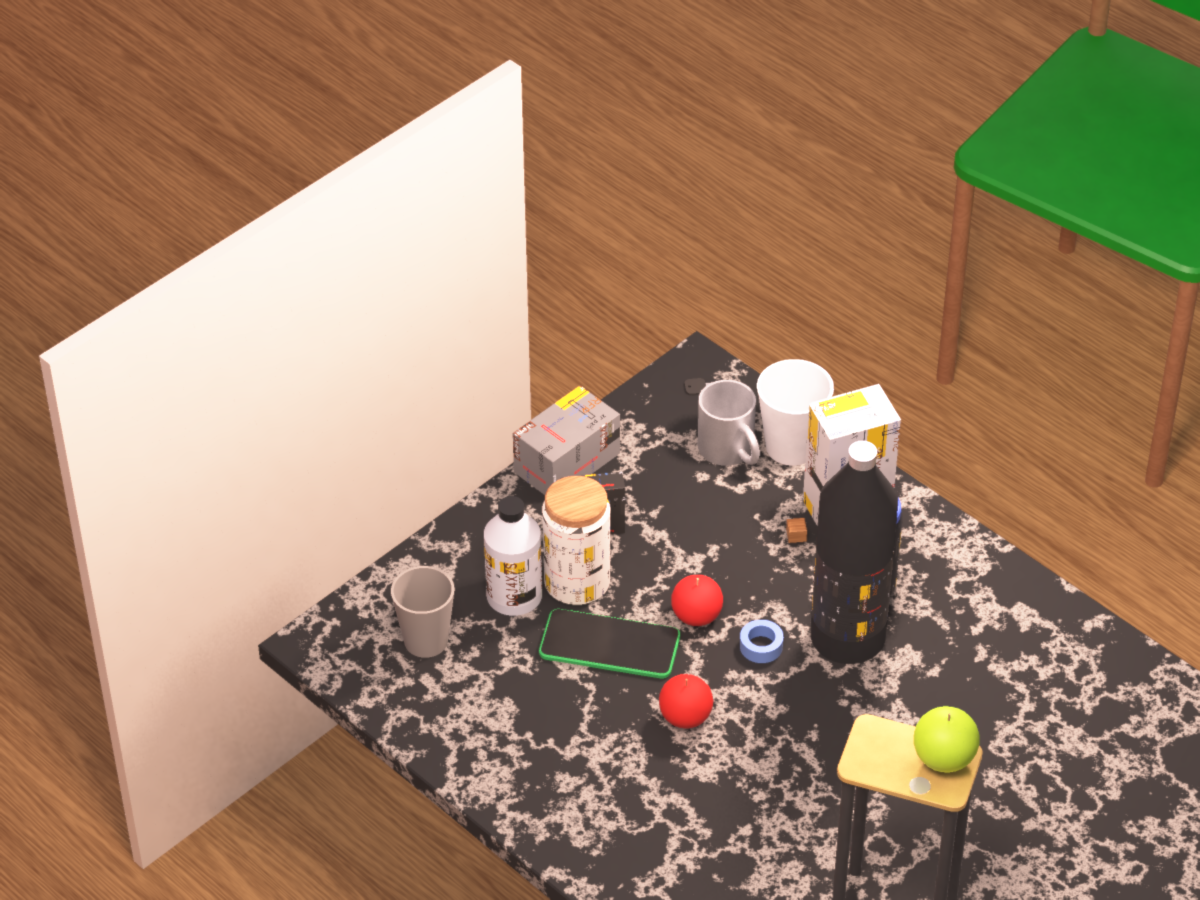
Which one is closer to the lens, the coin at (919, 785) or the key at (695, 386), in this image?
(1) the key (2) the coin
(2)
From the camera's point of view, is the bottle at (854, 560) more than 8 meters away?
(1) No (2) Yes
(1)
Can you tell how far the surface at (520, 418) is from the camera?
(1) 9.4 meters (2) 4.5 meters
(2)
